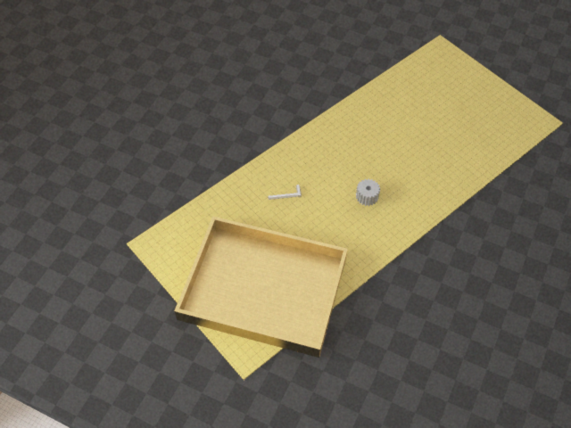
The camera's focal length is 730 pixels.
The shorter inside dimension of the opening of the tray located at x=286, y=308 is 4.7 inches.
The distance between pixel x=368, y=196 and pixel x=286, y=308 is 6.8 inches.
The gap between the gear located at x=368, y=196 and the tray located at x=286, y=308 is 3.1 inches.
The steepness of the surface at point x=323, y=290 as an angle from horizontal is 0 deg.
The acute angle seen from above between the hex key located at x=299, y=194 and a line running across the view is 7 deg.
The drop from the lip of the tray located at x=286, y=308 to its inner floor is 0.7 inches.
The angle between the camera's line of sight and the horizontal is 57 deg.
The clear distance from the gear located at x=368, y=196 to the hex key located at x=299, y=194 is 2.6 inches.
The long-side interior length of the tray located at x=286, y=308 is 6.1 inches.
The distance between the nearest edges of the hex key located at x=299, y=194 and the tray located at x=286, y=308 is 2.1 inches.
